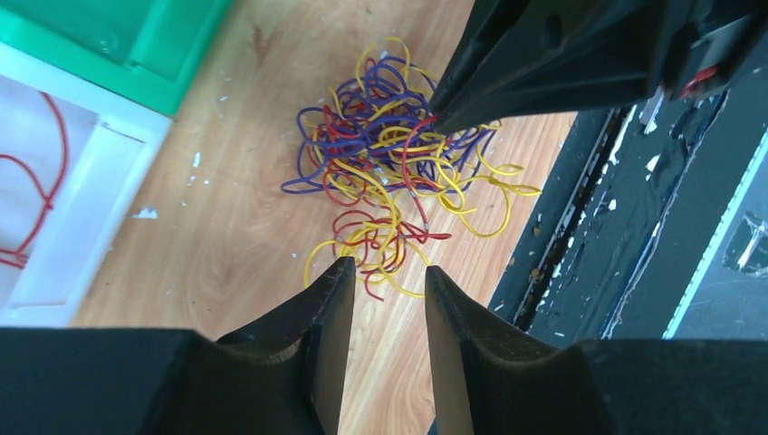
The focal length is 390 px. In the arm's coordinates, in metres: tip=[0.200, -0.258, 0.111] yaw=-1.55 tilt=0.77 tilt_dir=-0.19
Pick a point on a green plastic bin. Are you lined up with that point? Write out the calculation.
Green plastic bin: at (131, 52)
Going straight down, the gripper lands at: (359, 231)
Gap right in the image ~ -0.106 m
Gap up in the image ~ 0.088 m
Image right, in the arm's axes = (cos(yaw), sin(yaw)) = (cos(-1.55), sin(-1.55)) = (0.021, -1.000)
Image up, in the arm's axes = (-sin(yaw), cos(yaw)) = (1.000, 0.021)
Move = gap right * image right + gap up * image up = -0.106 * (0.021, -1.000) + 0.088 * (1.000, 0.021) = (0.086, 0.108) m
Goal = tip + move = (0.200, -0.258) + (0.086, 0.108) = (0.286, -0.150) m
Distance to move = sqrt(0.086**2 + 0.108**2) = 0.138 m
Lined up (within 0.02 m)? 0.138 >= 0.02, so no
